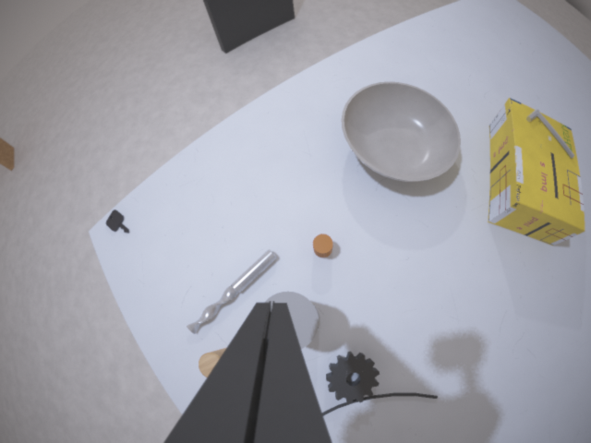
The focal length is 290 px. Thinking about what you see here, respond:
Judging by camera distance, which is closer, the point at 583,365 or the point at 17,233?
the point at 583,365

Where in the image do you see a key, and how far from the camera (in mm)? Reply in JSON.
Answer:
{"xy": [116, 221], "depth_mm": 317}

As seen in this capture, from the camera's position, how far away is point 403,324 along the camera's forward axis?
255mm

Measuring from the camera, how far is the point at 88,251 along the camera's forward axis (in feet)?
3.609

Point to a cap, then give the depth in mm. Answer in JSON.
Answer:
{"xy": [322, 245], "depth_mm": 265}

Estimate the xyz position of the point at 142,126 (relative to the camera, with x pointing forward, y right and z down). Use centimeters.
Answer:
(129.4, -79.0, -48.9)

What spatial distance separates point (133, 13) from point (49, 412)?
3.008 meters

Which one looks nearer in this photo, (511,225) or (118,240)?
(511,225)

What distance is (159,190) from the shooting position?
1.078 feet

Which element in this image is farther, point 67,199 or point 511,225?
point 67,199

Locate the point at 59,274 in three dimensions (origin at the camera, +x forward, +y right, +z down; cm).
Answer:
(107.9, -116.9, 26.3)

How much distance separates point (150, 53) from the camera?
1.520 meters

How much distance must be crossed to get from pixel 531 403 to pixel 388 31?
565 mm

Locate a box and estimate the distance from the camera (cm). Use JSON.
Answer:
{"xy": [534, 177], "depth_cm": 22.3}

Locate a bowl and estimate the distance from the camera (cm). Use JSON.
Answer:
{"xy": [401, 131], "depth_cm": 31.8}

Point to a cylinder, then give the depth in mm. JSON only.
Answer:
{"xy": [300, 315], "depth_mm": 195}

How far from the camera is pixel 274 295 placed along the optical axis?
0.660ft

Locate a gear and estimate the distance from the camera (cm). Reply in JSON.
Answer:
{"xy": [356, 385], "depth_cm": 22.4}

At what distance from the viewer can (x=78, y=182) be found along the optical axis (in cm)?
123.9

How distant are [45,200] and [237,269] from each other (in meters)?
1.698

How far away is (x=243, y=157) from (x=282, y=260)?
13.2 cm

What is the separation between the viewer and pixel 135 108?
1.352 metres

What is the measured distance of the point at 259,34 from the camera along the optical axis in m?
1.424
